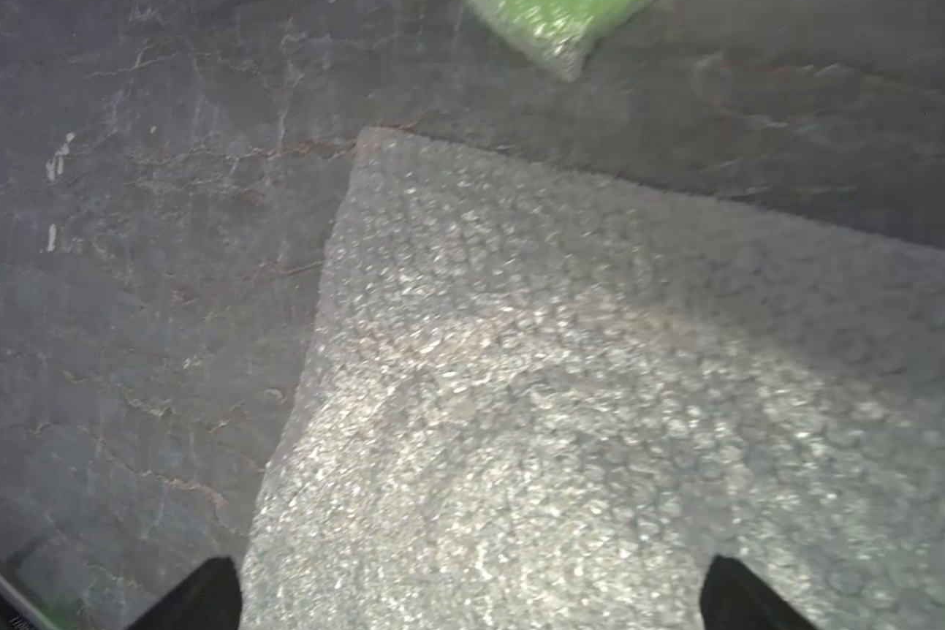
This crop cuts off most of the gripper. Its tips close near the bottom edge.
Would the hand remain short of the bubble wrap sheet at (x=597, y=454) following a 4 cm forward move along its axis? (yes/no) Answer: yes
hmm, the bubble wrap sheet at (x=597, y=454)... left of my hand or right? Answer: Should be right.
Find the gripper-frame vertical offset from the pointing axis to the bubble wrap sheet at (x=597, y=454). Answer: Move the gripper 5.7 cm down.
